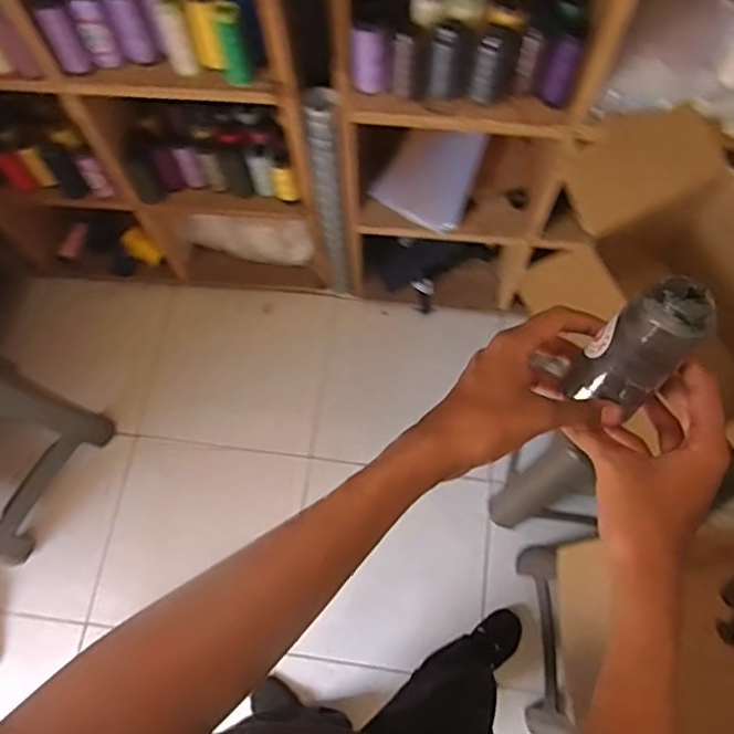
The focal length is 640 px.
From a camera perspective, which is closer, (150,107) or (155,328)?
(150,107)

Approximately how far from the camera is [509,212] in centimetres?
121.8

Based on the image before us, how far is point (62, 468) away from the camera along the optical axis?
132.4 centimetres

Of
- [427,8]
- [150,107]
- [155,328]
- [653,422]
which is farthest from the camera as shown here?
[155,328]

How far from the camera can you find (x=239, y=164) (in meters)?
1.154

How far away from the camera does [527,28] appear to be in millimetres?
834

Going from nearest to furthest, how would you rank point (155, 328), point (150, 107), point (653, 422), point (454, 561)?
point (653, 422) < point (150, 107) < point (454, 561) < point (155, 328)

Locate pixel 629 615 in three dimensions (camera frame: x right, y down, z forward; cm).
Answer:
(14.2, 13.4, 34.5)

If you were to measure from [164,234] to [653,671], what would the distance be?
1338 mm

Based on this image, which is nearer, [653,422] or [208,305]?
[653,422]

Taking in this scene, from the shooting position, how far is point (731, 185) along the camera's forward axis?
82.8cm

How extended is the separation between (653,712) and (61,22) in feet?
3.311

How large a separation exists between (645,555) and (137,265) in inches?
56.40

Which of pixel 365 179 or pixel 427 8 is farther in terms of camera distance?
pixel 365 179

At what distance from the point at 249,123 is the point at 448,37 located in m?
0.468

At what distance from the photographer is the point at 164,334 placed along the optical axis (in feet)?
5.080

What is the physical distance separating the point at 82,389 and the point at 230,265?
0.451 metres

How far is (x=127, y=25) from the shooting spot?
0.897 m

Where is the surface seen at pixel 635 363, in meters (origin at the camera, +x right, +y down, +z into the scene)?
(0.166, -0.002, 0.396)

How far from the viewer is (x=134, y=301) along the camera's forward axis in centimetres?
155.0

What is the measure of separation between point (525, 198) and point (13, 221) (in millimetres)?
1102

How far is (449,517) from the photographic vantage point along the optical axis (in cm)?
138.1

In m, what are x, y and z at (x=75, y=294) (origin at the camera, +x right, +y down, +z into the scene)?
(-0.695, -0.173, 1.526)
